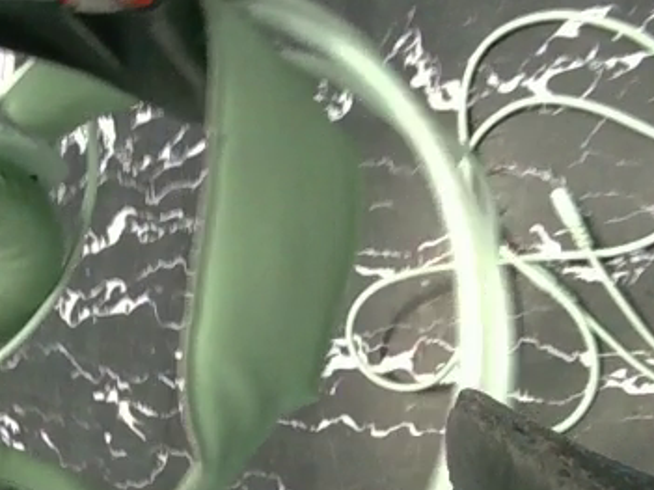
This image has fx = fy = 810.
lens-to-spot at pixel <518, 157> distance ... 17.2in
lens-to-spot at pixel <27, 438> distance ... 24.5in
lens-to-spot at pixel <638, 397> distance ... 15.1in
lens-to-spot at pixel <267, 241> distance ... 7.3in
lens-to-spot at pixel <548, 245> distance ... 16.5in
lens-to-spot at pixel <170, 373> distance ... 21.5in
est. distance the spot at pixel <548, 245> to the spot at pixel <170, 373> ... 10.5in
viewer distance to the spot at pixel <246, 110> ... 7.3in
